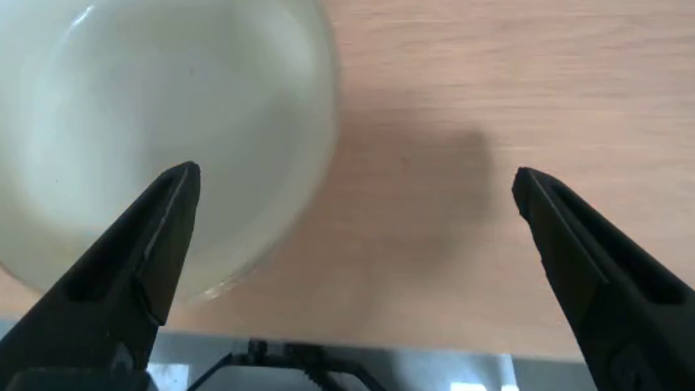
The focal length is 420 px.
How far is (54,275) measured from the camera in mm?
146

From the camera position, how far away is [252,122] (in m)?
0.166

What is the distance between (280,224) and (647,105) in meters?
0.138

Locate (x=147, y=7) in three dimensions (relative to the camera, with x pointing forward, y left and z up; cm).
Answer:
(17.6, 8.7, 8.2)

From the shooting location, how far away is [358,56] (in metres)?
0.165

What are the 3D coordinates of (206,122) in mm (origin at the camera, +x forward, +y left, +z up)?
(168, 57, 30)

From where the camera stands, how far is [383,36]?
16.5 centimetres

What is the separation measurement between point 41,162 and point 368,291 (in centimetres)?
14.3

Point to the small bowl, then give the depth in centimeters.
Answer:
[115, 99], 17.3 centimeters

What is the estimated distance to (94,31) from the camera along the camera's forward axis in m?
0.178

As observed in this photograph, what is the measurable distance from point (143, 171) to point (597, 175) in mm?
173

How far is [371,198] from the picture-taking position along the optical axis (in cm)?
15.9

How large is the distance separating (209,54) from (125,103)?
42 millimetres

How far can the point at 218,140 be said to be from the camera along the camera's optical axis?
0.167 metres

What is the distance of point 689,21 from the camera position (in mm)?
153
